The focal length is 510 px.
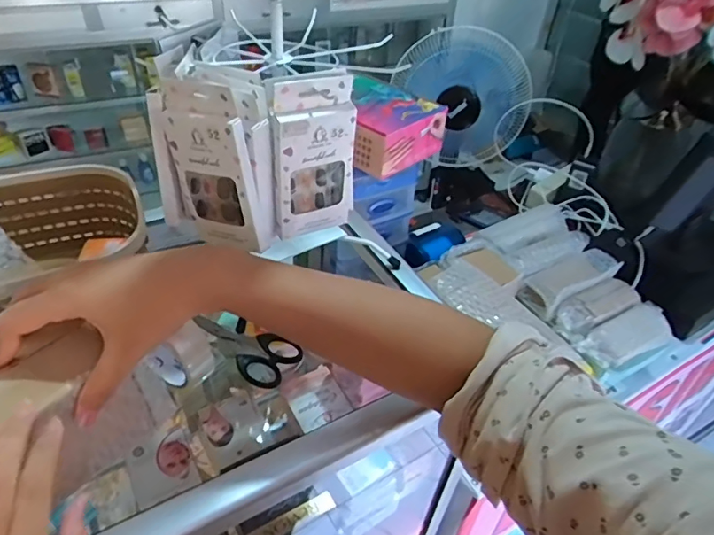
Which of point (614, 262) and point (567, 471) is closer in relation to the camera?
point (567, 471)

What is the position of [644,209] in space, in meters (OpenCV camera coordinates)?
(0.613, -0.124, 1.086)

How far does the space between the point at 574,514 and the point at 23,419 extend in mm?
325

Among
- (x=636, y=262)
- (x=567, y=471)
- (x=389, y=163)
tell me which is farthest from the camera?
(x=636, y=262)

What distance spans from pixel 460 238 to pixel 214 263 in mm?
615

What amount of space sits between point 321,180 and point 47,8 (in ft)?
4.877

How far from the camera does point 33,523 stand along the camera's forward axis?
0.270 meters

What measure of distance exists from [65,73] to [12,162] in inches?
14.03

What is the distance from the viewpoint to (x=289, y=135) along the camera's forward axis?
40.1 centimetres

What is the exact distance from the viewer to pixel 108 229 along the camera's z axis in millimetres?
554

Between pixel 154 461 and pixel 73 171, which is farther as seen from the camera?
pixel 154 461

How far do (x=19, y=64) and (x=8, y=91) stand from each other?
121mm

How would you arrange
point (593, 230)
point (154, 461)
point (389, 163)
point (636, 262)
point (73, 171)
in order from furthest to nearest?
1. point (593, 230)
2. point (636, 262)
3. point (389, 163)
4. point (154, 461)
5. point (73, 171)

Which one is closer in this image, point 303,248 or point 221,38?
point 221,38

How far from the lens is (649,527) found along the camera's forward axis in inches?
10.01

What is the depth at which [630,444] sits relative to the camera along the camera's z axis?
0.957ft

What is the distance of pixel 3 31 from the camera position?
149.4cm

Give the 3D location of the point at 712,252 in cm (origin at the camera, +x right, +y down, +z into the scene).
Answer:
(65.2, -2.7, 93.3)

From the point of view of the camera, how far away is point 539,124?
2.678m

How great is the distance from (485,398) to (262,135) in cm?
25.9

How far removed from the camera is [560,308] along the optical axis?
73.1cm

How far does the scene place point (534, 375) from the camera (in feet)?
1.143

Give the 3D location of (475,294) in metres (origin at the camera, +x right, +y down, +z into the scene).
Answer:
(0.149, 0.034, 0.641)
